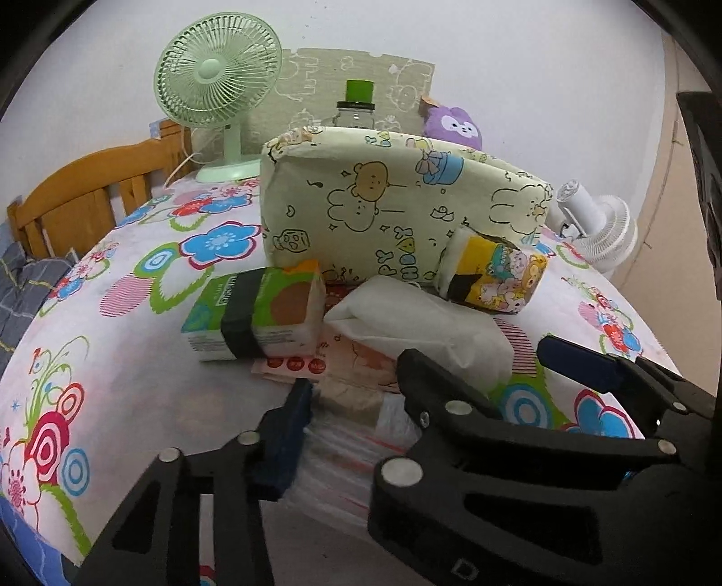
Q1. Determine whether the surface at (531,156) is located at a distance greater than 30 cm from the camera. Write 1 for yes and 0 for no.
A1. 1

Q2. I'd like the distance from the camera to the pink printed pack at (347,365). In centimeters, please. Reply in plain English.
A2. That's 13.3 cm.

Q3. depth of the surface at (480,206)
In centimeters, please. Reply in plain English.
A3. Its depth is about 15.8 cm.

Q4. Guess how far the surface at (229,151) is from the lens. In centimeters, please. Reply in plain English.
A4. Its depth is about 42.2 cm.

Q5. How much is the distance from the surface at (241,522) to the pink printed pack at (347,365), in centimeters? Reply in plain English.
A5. It comes to 9.4 cm.

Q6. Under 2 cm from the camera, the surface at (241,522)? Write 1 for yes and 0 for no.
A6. 0

